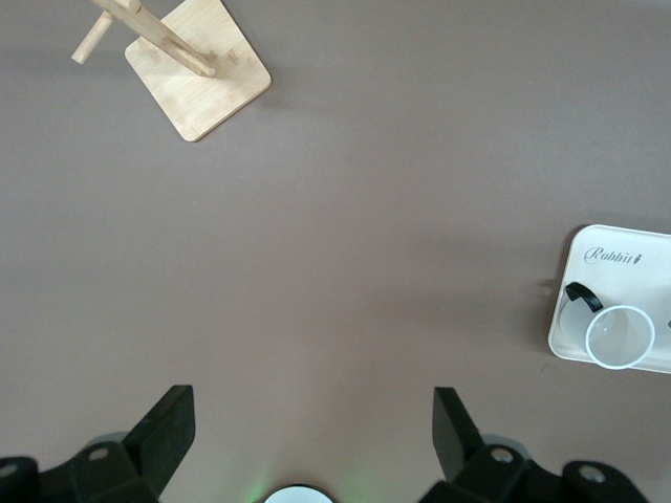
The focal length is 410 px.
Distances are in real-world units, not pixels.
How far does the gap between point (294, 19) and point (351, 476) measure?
749mm

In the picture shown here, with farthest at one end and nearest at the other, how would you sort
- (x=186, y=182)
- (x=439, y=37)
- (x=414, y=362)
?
(x=414, y=362) → (x=186, y=182) → (x=439, y=37)

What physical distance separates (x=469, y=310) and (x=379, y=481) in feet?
1.13

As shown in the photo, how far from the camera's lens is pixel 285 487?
0.72 m

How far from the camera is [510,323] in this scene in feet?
2.15

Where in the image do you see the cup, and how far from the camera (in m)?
(619, 336), 0.622 m

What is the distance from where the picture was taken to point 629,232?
2.039 ft

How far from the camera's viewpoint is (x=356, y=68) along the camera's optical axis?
1.955 ft

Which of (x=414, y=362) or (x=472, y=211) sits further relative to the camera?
(x=414, y=362)

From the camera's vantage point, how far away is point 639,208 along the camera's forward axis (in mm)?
619

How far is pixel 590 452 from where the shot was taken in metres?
0.69

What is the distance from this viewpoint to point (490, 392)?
2.223 ft

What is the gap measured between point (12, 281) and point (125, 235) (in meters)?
0.21

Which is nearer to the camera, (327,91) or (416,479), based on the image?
(327,91)

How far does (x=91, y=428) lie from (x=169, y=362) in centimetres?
19.6

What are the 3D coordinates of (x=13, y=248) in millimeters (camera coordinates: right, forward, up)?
(-531, 657, 11)

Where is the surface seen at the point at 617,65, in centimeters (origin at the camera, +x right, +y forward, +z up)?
(40.3, 58.4, 27.6)

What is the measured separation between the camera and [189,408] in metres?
0.15
